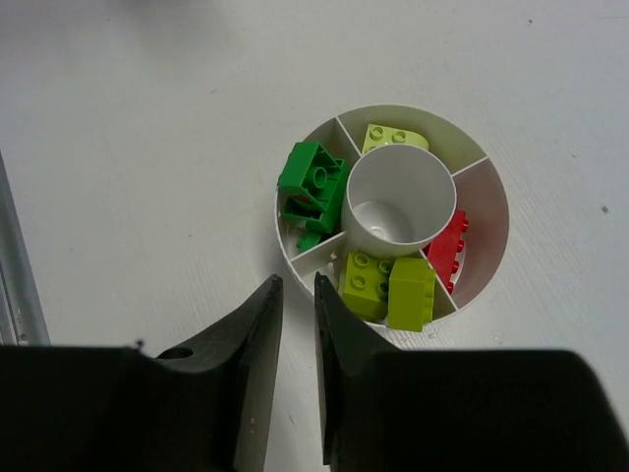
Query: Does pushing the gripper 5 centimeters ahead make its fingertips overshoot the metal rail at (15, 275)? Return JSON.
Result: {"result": false}
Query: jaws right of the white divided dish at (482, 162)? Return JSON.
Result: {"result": false}
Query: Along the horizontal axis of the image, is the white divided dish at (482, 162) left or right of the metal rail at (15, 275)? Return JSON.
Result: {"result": "right"}
